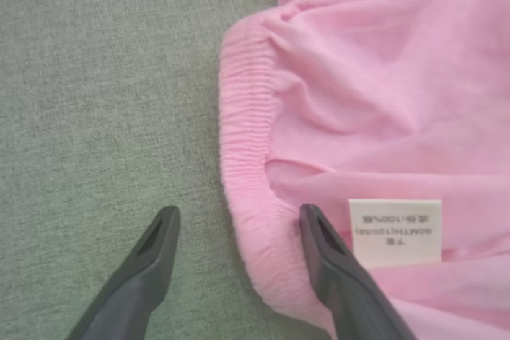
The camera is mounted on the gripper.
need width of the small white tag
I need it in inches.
1.1 inches.
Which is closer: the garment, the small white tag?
The small white tag.
